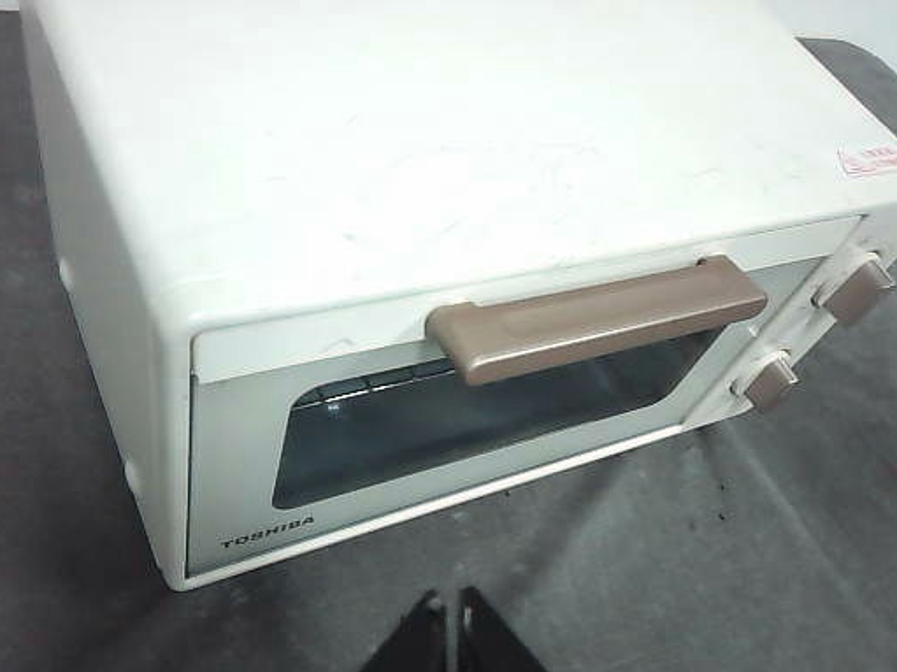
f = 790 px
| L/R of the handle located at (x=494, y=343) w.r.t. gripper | right |
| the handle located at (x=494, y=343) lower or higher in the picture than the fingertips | higher |
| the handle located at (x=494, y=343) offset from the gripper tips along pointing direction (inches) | 5 |
